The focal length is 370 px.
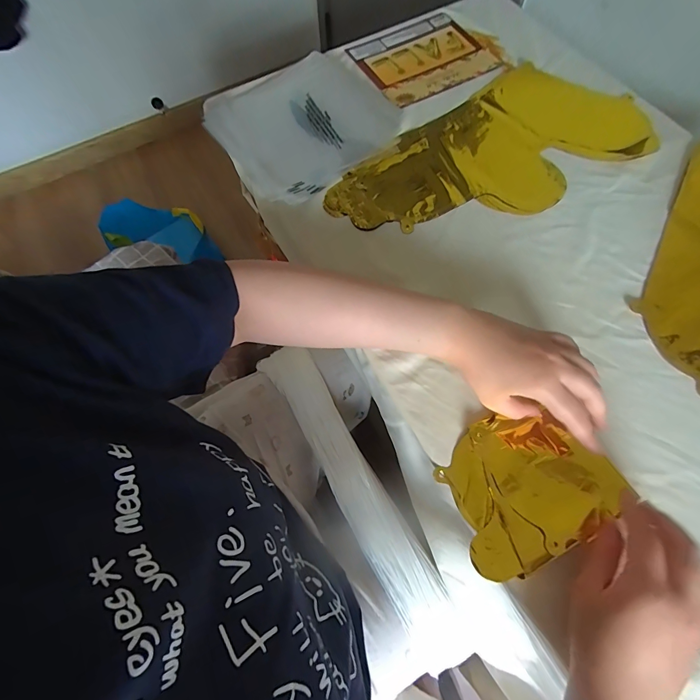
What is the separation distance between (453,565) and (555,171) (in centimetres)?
53.2

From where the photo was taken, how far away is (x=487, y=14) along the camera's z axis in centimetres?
64.4

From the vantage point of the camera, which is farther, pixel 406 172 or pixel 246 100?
pixel 246 100

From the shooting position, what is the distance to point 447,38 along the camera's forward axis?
0.622m

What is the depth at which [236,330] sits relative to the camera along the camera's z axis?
1.189 ft

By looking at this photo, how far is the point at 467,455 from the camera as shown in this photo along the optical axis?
0.359m

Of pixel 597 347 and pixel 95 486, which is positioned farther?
pixel 597 347

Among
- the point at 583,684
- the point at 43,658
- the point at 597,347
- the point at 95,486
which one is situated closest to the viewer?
the point at 43,658

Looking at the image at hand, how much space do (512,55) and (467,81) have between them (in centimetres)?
9.9

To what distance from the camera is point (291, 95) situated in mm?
567

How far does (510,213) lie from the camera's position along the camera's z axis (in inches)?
18.67

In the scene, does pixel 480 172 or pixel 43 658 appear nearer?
pixel 43 658

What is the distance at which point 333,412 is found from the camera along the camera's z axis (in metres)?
0.560

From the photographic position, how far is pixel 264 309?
0.345 m

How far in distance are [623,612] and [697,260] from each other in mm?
410

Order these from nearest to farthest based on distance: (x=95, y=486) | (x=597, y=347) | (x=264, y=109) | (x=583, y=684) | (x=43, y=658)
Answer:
(x=43, y=658), (x=95, y=486), (x=583, y=684), (x=597, y=347), (x=264, y=109)

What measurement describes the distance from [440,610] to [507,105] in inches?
28.19

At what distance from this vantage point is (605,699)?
0.805 ft

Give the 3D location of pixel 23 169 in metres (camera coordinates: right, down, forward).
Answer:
(-1.283, -0.708, 1.452)

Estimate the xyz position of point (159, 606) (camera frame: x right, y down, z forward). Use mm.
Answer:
(-100, 134, 194)

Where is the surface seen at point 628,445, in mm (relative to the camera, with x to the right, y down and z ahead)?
(276, 94, 366)

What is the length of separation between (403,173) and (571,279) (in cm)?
25.4

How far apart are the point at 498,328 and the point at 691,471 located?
236 millimetres
